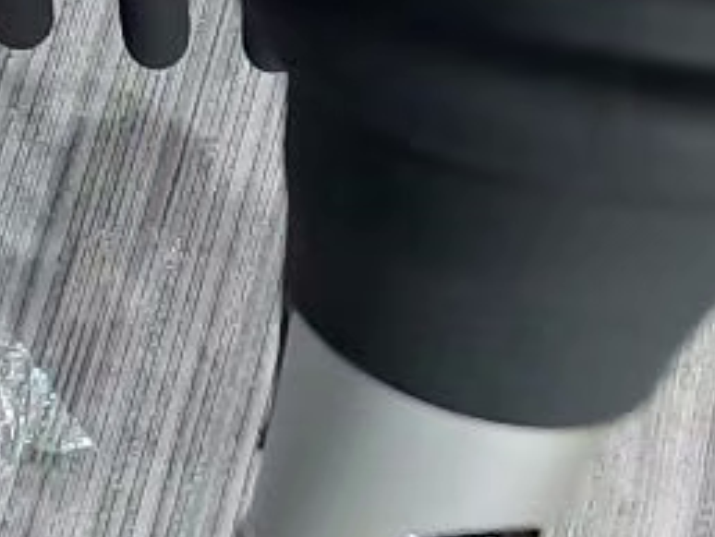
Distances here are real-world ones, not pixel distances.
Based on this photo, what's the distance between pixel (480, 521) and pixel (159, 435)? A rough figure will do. Approximately 59 cm
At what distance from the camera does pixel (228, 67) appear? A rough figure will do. Approximately 68 cm
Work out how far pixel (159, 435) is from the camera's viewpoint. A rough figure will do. Approximately 65 cm
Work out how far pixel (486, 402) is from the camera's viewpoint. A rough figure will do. Approximately 8 cm
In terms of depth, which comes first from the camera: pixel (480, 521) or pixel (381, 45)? Pixel (381, 45)
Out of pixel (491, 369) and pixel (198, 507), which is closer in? Pixel (491, 369)
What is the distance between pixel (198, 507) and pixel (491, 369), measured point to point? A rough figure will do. Approximately 62 cm
